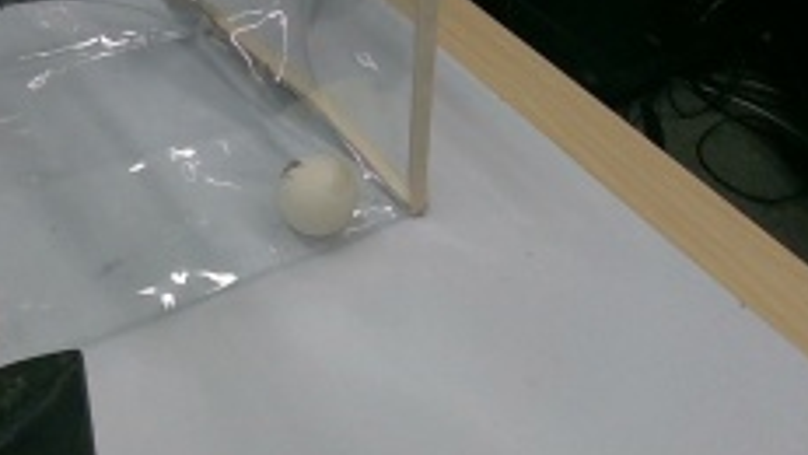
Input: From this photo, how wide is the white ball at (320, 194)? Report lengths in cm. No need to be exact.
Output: 4cm wide.
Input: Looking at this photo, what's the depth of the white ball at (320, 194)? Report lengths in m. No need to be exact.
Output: I'd say 0.36m.
